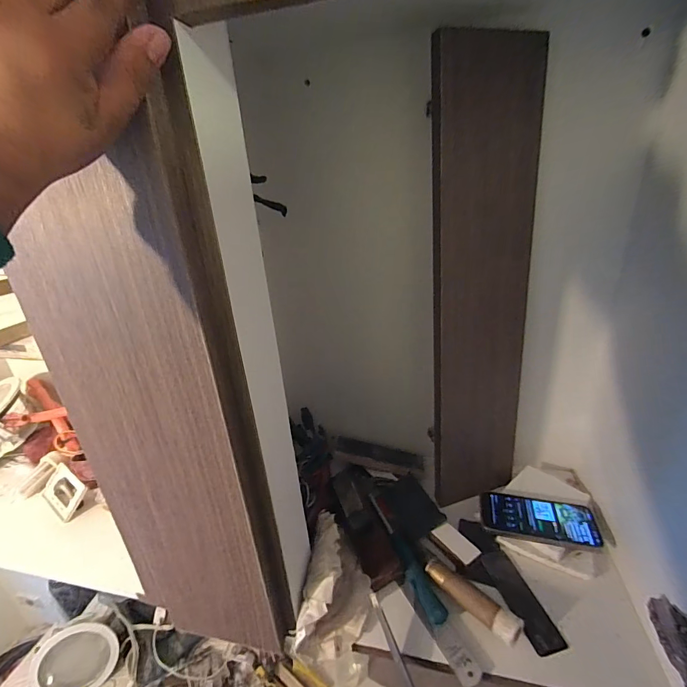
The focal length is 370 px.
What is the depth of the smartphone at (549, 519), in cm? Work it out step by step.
Edge pixels: (480, 513), (601, 534)
True span across the view ≈ 19.5 cm
Span in the image = √((601 - 480)² + (534 - 513)²) = 123 px
Depth = focal length · true span / span in the image = 370 · 19.5 / 123 = 58.7 cm
